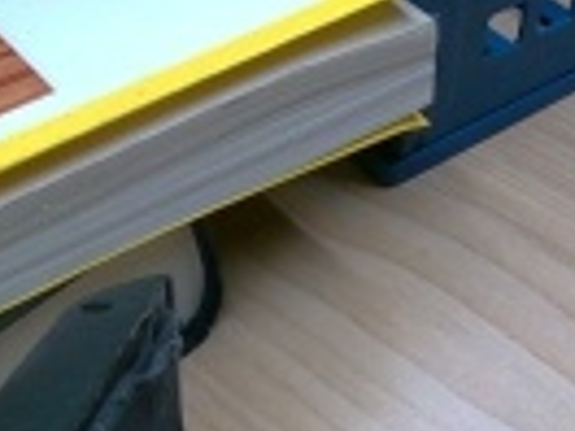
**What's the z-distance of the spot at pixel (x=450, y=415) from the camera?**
It's 18.0 cm away.

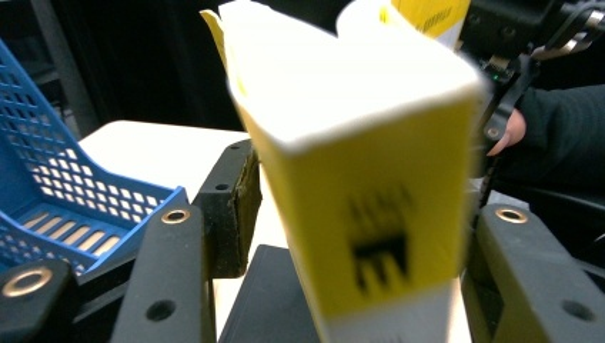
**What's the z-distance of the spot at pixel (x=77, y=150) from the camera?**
It's 29.9 cm away.

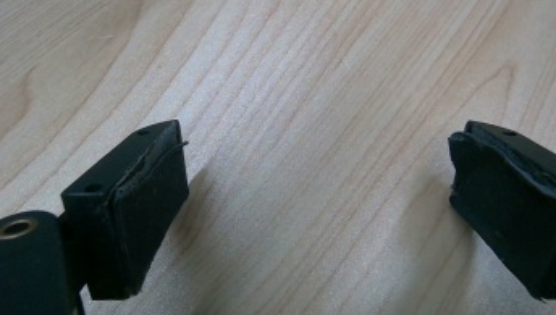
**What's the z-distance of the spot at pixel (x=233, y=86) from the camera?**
It's 11.7 cm away.

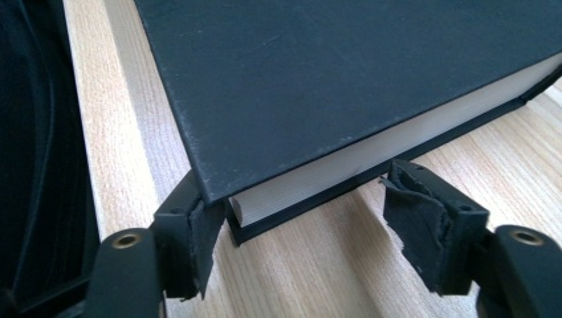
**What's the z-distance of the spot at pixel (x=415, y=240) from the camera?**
It's 7.9 cm away.

